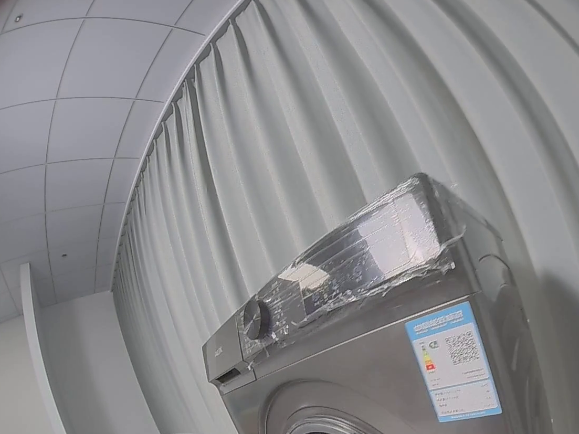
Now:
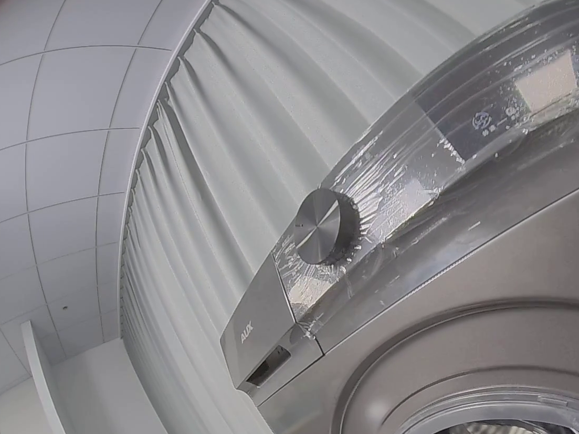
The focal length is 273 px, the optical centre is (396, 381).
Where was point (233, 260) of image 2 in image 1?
[225, 253]
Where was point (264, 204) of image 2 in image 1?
[258, 214]
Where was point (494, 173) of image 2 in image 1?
[321, 323]
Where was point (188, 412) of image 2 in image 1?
[164, 375]
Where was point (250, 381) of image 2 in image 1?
[217, 380]
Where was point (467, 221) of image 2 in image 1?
[312, 340]
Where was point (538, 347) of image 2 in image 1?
[345, 404]
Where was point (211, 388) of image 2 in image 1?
[189, 358]
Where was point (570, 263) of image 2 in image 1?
[350, 371]
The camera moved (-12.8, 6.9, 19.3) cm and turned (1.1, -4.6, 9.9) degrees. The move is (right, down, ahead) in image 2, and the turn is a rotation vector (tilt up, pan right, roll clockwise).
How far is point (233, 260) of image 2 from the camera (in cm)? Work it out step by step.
Match in image 1: (225, 253)
Lens distortion: too large to triangulate
Depth ~ 101.8 cm
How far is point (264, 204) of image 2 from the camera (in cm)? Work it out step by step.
Match in image 1: (258, 214)
Lens distortion: too large to triangulate
Depth ~ 83.7 cm
